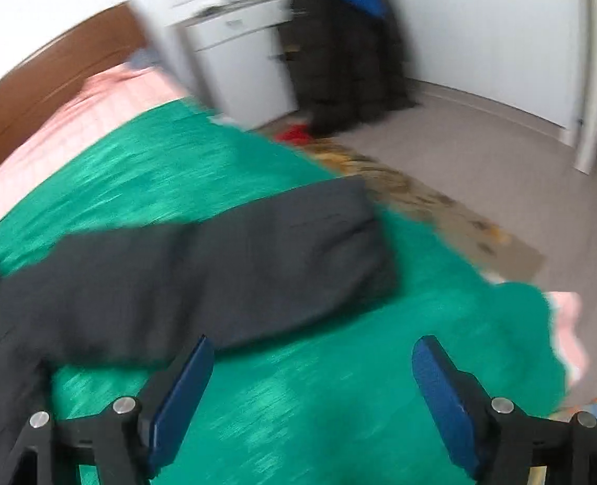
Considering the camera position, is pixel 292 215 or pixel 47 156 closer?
pixel 292 215

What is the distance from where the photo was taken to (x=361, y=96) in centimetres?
158.5

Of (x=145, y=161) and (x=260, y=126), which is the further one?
(x=260, y=126)

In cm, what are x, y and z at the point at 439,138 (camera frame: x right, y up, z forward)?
(72.5, 54.4, 150.3)

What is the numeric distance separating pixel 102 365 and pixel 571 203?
1567mm

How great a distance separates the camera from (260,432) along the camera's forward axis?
202 millimetres

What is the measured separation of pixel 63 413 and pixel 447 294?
1.256 feet

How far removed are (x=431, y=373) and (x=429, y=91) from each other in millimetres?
2219

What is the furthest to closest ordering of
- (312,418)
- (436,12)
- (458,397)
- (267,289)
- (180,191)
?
(436,12) → (180,191) → (267,289) → (312,418) → (458,397)

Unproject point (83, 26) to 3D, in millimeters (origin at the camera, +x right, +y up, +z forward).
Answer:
(-1236, 1238, 1222)

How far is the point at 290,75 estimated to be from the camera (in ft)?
5.66

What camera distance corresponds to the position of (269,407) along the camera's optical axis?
8.46 inches

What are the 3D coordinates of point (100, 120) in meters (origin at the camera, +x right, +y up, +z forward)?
(-0.931, 0.573, 1.229)

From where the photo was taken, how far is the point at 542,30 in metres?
1.00

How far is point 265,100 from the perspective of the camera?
5.707 ft

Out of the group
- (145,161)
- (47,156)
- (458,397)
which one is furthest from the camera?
(47,156)

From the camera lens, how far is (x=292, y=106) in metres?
1.84

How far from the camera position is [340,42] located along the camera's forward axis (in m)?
1.39

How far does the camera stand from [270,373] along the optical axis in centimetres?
23.4

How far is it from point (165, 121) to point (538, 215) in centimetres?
135.7

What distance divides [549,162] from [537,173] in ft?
0.51

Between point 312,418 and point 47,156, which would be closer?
point 312,418

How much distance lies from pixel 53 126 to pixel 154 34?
33.58 inches
